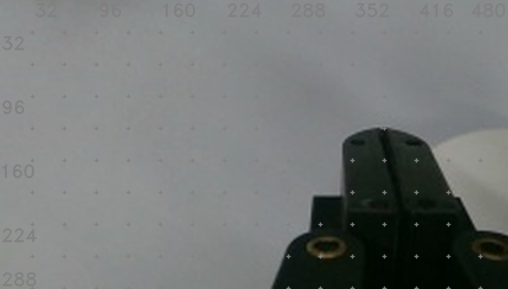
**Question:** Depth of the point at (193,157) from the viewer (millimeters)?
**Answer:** It's 182mm away.

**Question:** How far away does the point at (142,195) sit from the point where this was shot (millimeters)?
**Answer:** 178mm from the camera.

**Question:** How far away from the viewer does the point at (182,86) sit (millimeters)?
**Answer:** 191mm or so.

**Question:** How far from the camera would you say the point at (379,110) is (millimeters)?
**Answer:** About 184mm from the camera.

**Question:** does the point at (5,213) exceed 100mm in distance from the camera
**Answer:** Yes

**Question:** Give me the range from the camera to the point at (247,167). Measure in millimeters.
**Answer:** Close to 179mm.

